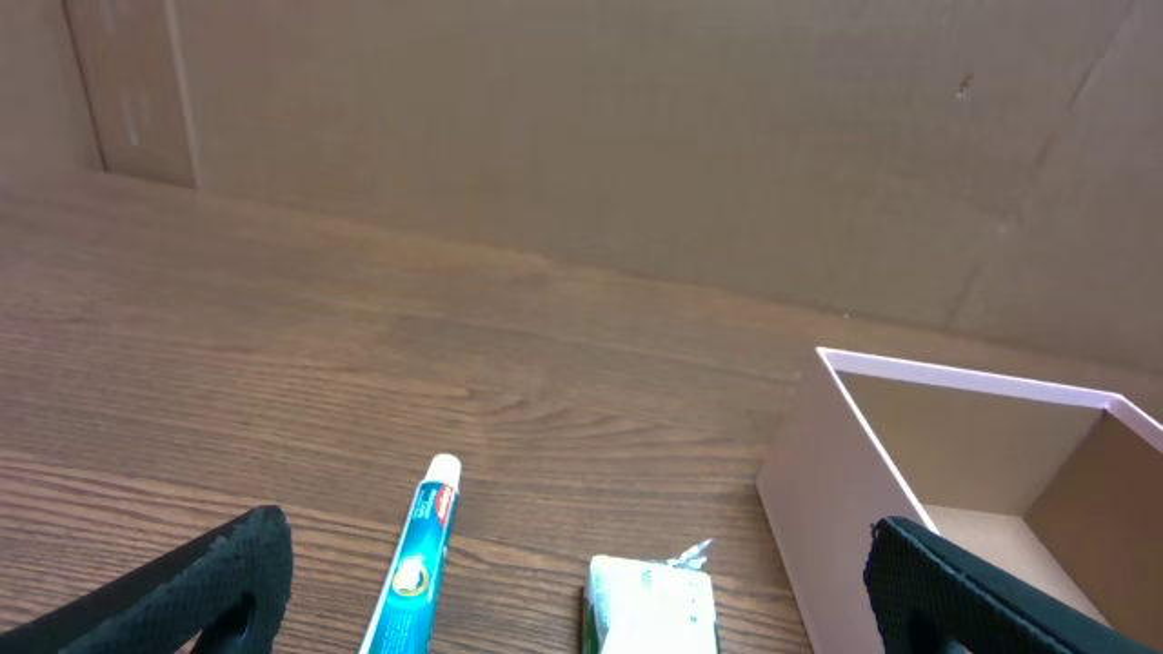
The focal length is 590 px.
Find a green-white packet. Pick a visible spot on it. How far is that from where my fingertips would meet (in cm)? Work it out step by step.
Where the fingertips would meet: at (577, 538), depth ≈ 9.5 cm
Green-white packet: at (646, 609), depth ≈ 24.8 cm
Ahead = object depth - fingertip depth = 24.8 - 9.5 = 15.3 cm
Right of the fingertips ≈ 2.7 cm
Down from the fingertips ≈ 8.4 cm
Straight-line distance = √(ahead² + right² + down²) = √(15.3² + 2.7² + 8.4²) = 17.7 cm
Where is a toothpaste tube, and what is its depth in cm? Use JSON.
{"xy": [418, 556], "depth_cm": 26.1}
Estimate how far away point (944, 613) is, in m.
0.077
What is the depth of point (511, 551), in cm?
29.6
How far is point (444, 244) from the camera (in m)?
0.603
